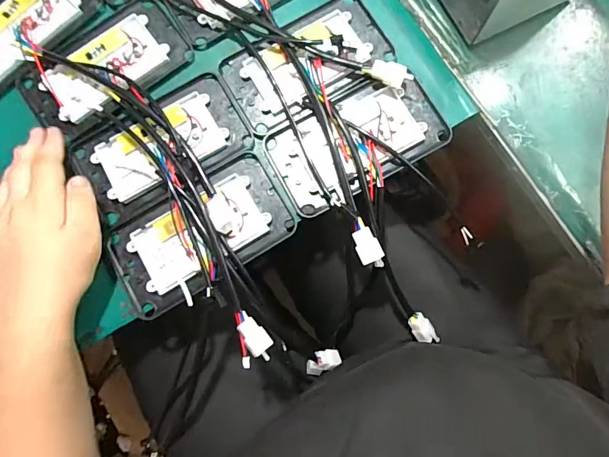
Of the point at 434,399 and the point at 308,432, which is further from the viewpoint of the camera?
the point at 308,432

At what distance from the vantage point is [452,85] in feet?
1.232

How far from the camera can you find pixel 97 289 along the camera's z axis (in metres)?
0.382

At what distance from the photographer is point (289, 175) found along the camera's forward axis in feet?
1.224

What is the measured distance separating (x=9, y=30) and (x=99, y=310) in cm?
28.6

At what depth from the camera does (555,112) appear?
1.217 feet

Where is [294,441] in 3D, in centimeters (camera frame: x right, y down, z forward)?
(-0.6, 14.3, 29.1)

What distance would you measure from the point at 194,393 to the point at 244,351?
11.8 cm

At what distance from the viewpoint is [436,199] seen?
1042 mm

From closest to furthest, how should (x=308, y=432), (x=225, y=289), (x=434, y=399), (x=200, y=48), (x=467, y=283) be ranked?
(x=434, y=399) → (x=308, y=432) → (x=225, y=289) → (x=200, y=48) → (x=467, y=283)

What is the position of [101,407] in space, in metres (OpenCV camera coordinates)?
(-0.419, 0.367, 0.913)

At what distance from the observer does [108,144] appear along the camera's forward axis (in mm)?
387

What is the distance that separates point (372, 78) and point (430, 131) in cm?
7.3

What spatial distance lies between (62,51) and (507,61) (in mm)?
428

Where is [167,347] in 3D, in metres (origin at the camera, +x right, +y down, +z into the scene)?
(-0.135, 0.116, 0.428)

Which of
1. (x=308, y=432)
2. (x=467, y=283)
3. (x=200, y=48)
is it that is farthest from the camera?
(x=467, y=283)

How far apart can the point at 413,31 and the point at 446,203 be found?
716 mm

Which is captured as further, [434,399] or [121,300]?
[121,300]

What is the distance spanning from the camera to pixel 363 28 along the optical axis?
38.2 cm

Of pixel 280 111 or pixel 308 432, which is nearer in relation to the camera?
pixel 308 432

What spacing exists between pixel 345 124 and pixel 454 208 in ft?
2.502

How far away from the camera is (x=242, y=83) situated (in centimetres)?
38.6

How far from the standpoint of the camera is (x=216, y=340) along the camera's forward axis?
0.431 m
